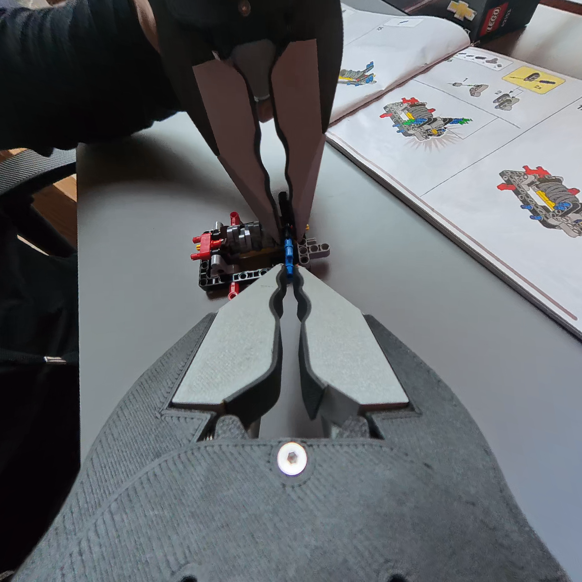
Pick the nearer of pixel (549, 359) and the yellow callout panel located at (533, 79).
pixel (549, 359)
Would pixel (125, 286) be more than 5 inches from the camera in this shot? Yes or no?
yes
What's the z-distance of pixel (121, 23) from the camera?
approx. 7.2 inches
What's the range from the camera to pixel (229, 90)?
approx. 5.1 inches
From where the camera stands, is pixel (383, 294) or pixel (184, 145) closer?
pixel (383, 294)
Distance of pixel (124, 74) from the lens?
approx. 8.4 inches
